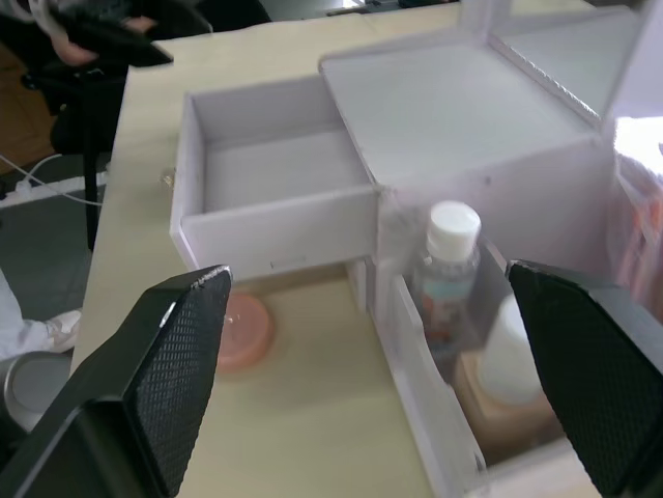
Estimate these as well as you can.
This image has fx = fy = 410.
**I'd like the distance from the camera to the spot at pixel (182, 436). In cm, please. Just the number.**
7

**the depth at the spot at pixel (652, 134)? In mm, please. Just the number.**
206

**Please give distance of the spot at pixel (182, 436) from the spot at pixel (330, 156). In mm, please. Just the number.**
249

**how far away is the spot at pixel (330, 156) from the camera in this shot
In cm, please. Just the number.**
30

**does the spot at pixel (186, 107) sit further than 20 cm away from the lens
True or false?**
true

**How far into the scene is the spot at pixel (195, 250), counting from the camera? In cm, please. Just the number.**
21

